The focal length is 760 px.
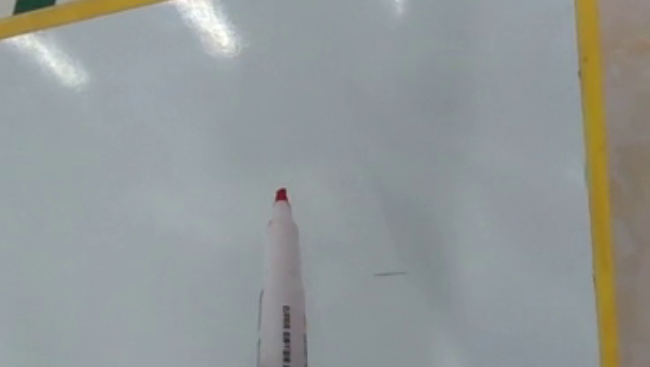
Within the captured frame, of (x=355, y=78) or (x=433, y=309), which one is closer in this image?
(x=355, y=78)

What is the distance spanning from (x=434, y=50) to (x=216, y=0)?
0.07 meters

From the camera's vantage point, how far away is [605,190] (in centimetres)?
23.8

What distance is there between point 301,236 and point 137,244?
0.204ft

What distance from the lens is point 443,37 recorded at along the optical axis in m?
0.23

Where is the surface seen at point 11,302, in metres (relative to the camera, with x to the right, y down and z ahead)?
(-0.127, 0.048, 0.301)

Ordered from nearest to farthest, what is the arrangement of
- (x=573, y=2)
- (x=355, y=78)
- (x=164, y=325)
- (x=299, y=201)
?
(x=573, y=2) < (x=355, y=78) < (x=299, y=201) < (x=164, y=325)

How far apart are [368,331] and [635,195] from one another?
192 millimetres

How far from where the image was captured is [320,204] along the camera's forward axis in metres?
0.26

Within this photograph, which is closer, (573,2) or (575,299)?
(573,2)

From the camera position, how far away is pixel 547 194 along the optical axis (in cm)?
24.1

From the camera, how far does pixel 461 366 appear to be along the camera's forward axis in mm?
274

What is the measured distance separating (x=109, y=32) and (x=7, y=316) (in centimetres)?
13.3

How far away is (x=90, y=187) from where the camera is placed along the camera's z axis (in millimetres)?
271

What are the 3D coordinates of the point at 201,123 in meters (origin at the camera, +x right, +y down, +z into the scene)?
(-0.041, -0.019, 0.253)

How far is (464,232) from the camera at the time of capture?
25.2cm

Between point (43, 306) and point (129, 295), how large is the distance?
0.04 meters

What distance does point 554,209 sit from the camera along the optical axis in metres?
0.24

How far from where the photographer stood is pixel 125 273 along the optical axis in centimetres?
28.4

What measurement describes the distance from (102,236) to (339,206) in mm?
91

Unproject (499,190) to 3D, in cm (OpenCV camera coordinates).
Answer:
(5.5, 0.3, 24.3)

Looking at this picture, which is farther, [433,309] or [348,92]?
[433,309]

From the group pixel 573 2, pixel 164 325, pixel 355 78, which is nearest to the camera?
pixel 573 2
